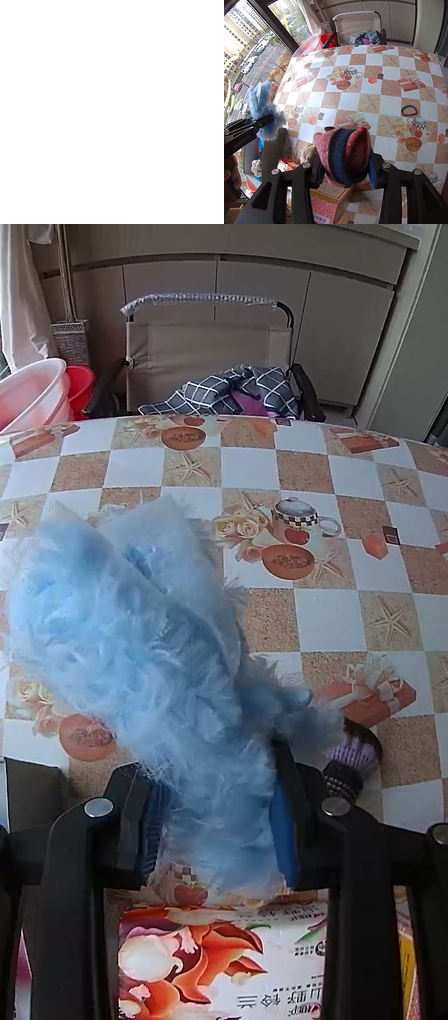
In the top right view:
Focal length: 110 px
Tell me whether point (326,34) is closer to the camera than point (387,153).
no
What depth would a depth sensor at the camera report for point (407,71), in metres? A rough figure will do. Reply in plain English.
Roughly 0.30 m.
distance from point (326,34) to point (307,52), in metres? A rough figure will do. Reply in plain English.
Looks like 0.63 m.
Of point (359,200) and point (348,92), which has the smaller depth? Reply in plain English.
Point (359,200) is closer.
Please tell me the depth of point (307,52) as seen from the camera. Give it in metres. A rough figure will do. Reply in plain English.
It's roughly 0.76 m from the lens.
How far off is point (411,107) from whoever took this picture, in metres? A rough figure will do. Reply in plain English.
I'd estimate 0.26 m.
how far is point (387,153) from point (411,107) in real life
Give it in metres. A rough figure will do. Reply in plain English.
I get 0.15 m.
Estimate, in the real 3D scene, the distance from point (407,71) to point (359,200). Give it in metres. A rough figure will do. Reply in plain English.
Looks like 0.46 m.
